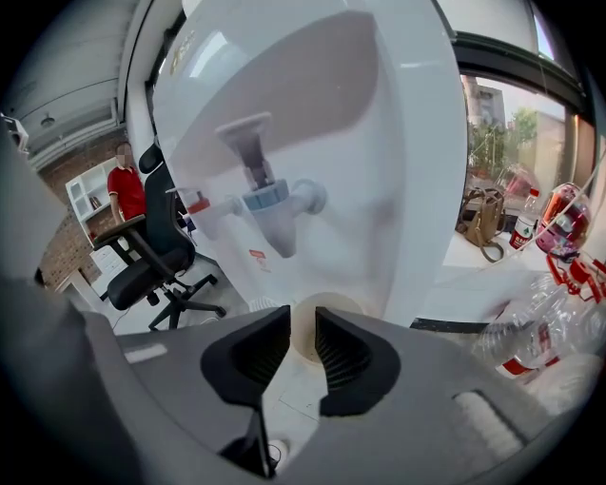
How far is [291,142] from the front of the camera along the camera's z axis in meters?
0.09

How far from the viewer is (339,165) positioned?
0.09m

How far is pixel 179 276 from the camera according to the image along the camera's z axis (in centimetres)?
132.5

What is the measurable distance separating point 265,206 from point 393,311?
0.13 metres

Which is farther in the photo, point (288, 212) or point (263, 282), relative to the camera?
point (263, 282)

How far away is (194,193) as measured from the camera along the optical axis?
0.13 m

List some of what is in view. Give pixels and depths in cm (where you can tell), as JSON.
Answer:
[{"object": "cream paper cup", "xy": [303, 332]}, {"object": "red tap", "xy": [198, 204], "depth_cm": 12.4}, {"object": "white water dispenser", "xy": [379, 142]}]

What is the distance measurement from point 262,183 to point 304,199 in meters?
0.04

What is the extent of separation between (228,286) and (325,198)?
45.09 inches

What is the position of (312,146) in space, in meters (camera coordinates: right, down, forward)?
(0.007, -0.066, 0.087)

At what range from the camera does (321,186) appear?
100 millimetres

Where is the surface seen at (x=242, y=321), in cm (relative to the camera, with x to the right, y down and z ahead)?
(-3.5, 4.5, 7.2)

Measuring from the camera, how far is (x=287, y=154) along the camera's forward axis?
0.10 metres

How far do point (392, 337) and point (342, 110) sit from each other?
0.13 m

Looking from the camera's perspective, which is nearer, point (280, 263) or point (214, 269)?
point (280, 263)

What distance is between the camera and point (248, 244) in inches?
7.74

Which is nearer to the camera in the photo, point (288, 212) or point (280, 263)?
point (288, 212)

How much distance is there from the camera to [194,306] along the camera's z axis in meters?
0.72
